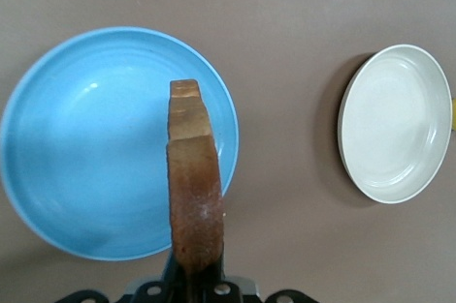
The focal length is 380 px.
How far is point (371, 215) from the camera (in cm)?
48.9
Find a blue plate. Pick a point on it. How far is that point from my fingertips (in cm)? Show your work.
Where the fingertips would meet: at (196, 261), depth ≈ 16.4 cm
Blue plate: at (82, 141), depth ≈ 31.7 cm
Ahead = object depth - fingertip depth = 31.7 - 16.4 = 15.3 cm
Right of the fingertips ≈ -10.6 cm
Down from the fingertips ≈ -4.3 cm
Straight-line distance = sqrt(ahead^2 + right^2 + down^2) = sqrt(15.3^2 + (-10.6)^2 + (-4.3)^2) = 19.1 cm
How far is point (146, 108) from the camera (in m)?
0.339
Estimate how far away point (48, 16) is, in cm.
30.3
